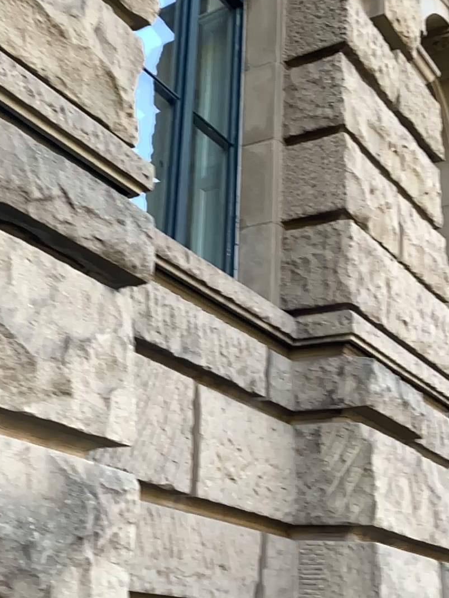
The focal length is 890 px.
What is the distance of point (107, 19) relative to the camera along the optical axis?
3.05 meters

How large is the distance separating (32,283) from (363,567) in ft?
7.14

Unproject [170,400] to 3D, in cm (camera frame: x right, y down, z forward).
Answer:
(-21, 40, 358)

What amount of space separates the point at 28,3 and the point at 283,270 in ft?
7.22

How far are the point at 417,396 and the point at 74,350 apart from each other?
9.79 feet

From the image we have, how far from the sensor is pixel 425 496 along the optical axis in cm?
505

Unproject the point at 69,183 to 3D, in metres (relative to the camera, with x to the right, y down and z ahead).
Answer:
(-0.46, -0.35, 2.65)

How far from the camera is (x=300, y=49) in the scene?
4.90 metres

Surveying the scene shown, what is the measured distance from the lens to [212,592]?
3.63 meters

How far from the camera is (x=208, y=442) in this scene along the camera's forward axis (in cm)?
375

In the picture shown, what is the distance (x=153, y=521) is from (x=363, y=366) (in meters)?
1.44

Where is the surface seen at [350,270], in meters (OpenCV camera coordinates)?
(0.65, -0.15, 4.65)

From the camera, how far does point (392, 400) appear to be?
4.82 m

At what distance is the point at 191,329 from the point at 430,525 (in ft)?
7.03

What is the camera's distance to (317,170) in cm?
468

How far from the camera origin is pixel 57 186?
2.53 m

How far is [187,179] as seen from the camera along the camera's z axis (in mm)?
4451
